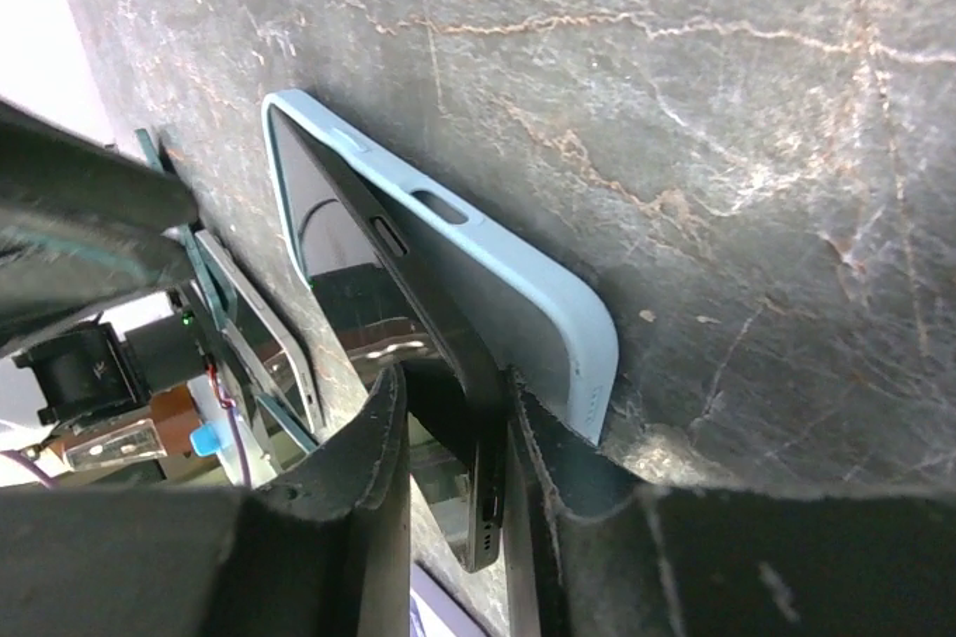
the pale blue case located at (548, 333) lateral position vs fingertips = right: 1.7 centimeters
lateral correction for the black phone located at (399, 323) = left
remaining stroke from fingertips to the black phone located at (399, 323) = 0.8 centimeters
